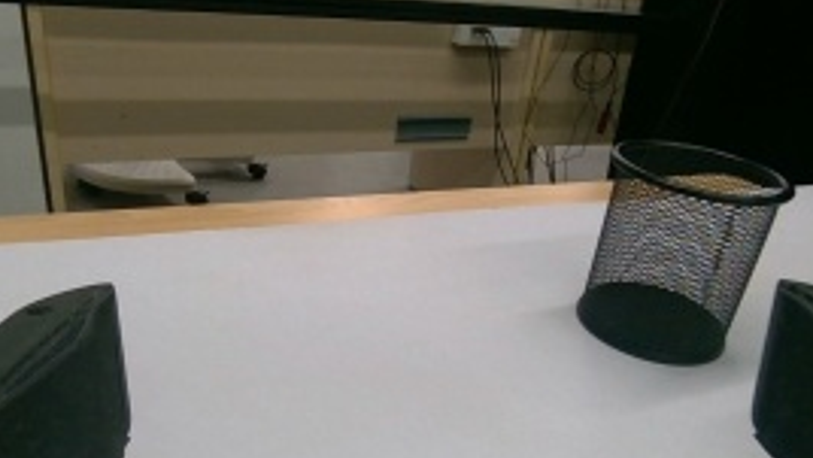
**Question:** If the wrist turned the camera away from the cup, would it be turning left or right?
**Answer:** left

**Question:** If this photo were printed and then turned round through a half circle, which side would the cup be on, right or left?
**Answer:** left

